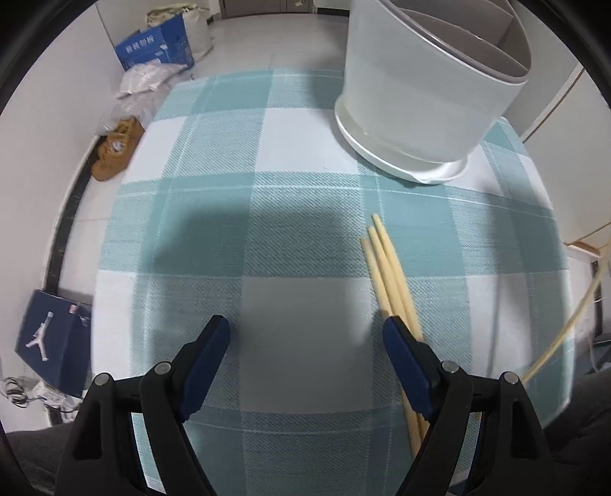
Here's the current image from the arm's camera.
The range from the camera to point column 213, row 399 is 11 centimetres.
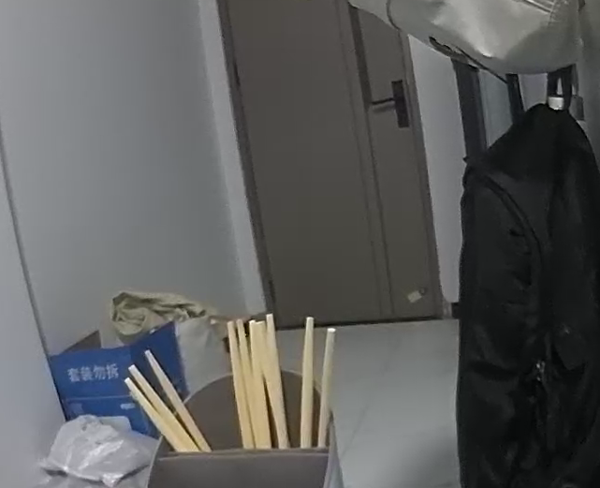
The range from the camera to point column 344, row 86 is 258 centimetres.
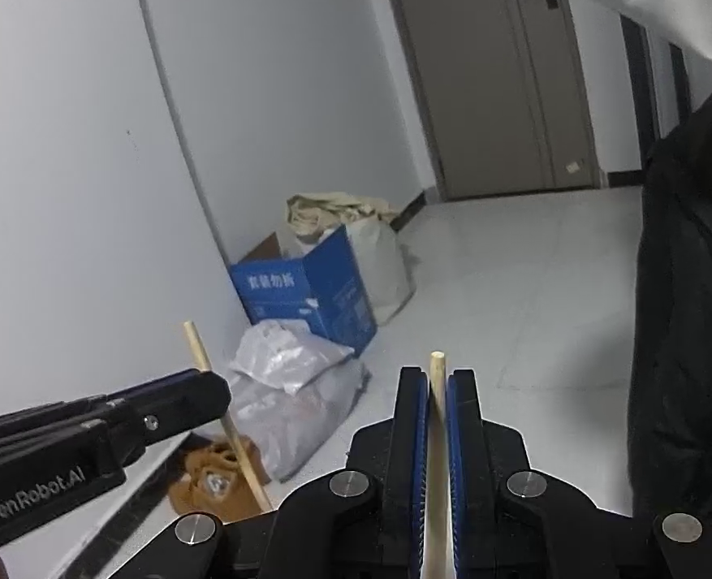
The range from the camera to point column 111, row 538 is 104 centimetres.
